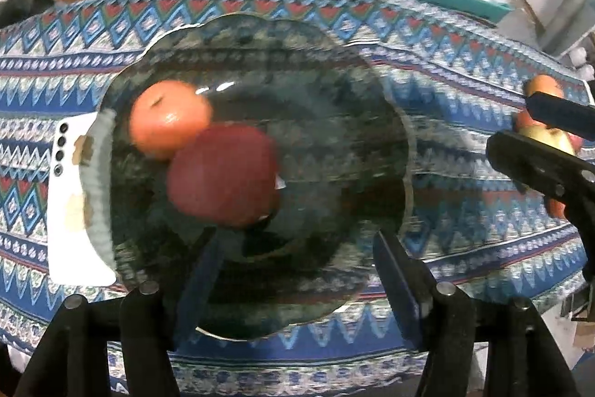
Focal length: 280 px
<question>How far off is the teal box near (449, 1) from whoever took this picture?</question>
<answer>40.1 cm</answer>
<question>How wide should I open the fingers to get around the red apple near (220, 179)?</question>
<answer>6.8 cm</answer>
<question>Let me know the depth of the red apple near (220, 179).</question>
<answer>15.8 cm</answer>
